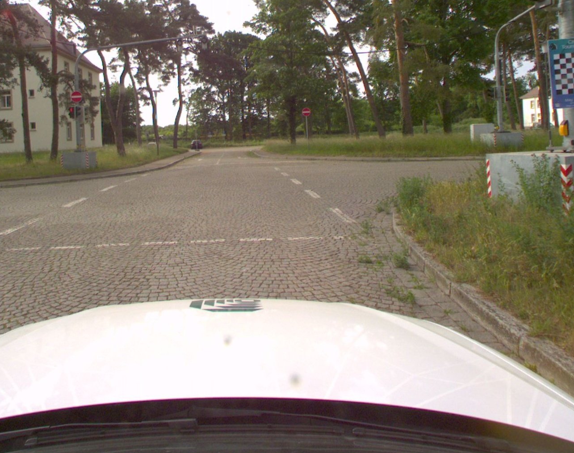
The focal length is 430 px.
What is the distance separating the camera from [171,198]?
35.5 ft

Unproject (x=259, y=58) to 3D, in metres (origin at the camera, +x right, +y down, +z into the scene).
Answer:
(-2.13, -13.14, 32.93)

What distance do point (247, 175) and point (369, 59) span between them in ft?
48.7

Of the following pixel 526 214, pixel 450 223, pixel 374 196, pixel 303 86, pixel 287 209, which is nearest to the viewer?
pixel 526 214

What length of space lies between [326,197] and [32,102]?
4279cm

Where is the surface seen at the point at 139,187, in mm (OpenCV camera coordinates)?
(-4878, -1224, 13762)

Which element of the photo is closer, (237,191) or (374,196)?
(374,196)

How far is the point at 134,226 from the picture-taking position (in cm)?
754

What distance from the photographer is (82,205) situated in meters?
10.2

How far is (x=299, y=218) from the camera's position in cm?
804

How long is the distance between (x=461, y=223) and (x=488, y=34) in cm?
3656

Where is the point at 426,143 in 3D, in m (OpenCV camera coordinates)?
(7.64, -4.69, 25.27)

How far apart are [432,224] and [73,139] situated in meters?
50.5

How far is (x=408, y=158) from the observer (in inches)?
941

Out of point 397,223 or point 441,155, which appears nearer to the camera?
point 397,223

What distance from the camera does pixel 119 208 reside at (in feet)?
31.2

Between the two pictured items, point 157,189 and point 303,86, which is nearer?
point 157,189

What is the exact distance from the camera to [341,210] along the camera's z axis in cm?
883

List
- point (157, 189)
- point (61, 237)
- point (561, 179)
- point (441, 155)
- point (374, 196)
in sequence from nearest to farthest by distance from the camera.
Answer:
point (561, 179) < point (61, 237) < point (374, 196) < point (157, 189) < point (441, 155)

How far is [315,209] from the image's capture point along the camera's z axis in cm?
889

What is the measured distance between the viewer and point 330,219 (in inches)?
310

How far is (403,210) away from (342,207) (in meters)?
2.73

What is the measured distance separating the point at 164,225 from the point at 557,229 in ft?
18.2
